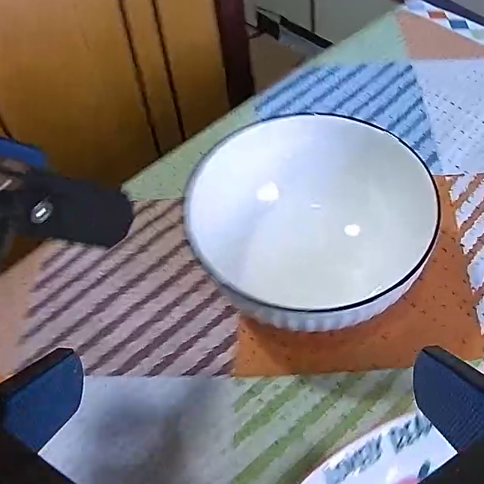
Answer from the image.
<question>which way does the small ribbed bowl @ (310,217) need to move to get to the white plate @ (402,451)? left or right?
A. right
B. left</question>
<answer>A</answer>
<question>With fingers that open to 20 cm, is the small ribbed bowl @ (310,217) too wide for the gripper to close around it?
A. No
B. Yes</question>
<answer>A</answer>
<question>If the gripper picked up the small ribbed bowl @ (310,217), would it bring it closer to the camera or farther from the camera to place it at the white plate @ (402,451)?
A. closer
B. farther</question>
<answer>A</answer>
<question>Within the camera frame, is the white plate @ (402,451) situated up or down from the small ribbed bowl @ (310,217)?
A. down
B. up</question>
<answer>A</answer>
